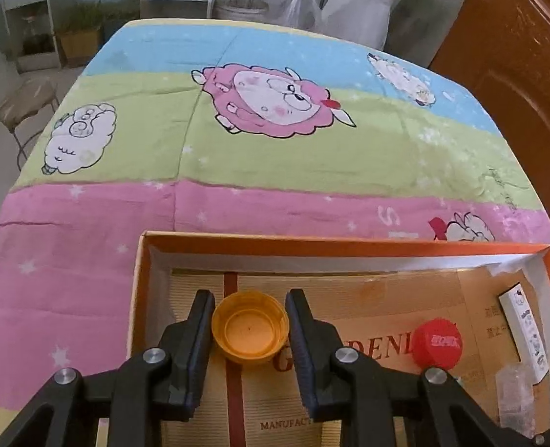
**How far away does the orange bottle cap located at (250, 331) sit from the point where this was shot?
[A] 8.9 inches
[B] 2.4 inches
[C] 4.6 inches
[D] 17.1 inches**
[C]

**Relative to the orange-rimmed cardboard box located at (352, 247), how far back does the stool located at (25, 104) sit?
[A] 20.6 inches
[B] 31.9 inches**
[A]

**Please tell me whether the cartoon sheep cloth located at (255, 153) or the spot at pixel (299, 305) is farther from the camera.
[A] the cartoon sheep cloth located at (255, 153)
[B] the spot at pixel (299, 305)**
[A]

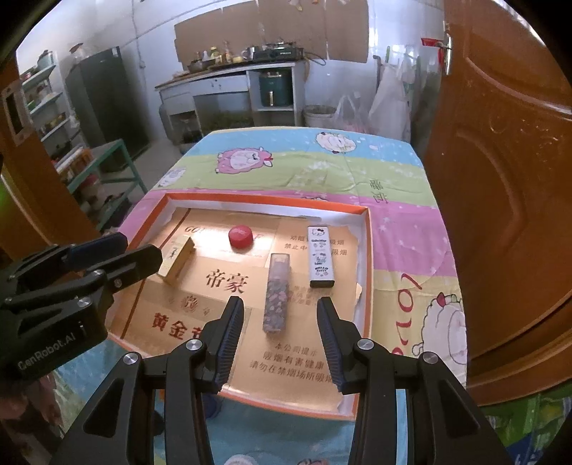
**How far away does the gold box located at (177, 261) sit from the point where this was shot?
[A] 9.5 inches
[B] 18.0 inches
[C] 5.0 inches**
[A]

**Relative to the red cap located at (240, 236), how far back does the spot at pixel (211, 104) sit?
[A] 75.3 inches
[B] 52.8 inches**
[B]

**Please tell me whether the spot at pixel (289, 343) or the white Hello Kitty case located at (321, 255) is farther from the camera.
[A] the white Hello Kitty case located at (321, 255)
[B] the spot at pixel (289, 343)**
[A]

